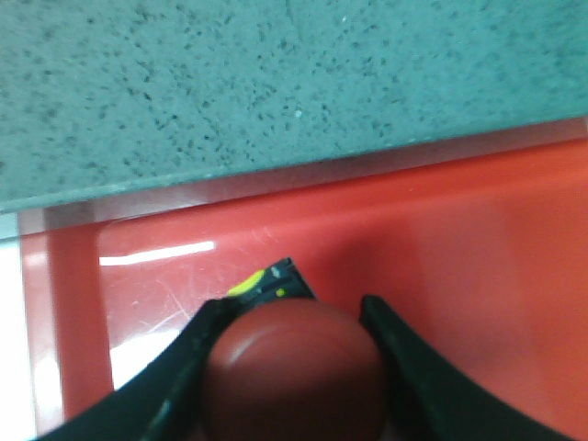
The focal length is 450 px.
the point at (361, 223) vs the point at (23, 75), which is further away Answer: The point at (361, 223).
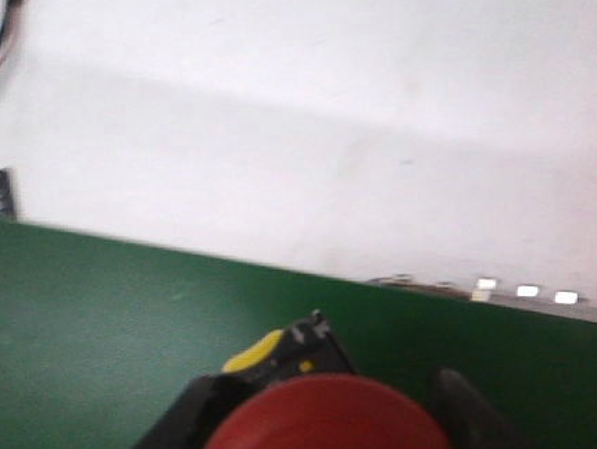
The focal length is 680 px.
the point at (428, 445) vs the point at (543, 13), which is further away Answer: The point at (543, 13).
